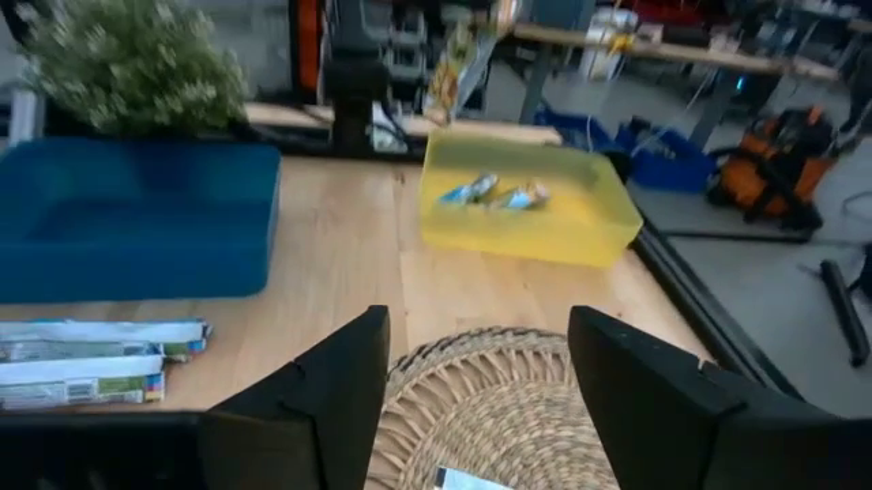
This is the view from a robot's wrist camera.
What is the projected distance from the fingertips to the yellow bin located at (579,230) along the approach direction in cm? A rough figure will do. Just the number.
Answer: 36
Align with the yellow bin: left or right?
Answer: right
